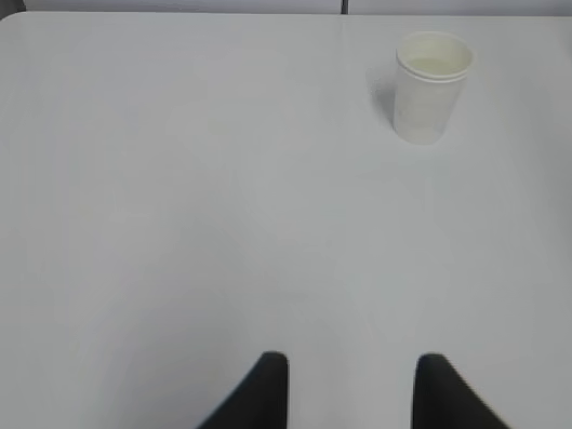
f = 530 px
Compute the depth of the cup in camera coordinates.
51.7 cm
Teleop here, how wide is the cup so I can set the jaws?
5.9 cm
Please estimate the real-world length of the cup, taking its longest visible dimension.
10.3 cm
